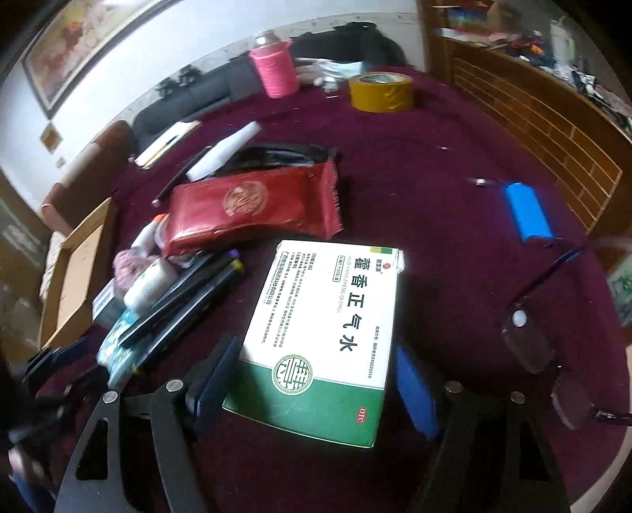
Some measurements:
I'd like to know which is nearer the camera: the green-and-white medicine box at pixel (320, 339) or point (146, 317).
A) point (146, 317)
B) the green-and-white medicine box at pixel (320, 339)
B
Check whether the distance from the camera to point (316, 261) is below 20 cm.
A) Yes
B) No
A
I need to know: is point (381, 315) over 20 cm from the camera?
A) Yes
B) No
B
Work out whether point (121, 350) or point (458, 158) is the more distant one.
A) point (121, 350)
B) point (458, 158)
B
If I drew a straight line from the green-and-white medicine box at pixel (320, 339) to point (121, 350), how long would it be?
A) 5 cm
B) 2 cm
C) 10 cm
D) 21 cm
D
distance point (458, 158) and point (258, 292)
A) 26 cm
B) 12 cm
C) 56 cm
A
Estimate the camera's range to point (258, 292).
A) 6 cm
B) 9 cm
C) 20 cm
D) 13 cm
C
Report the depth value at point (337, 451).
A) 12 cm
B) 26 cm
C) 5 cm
A
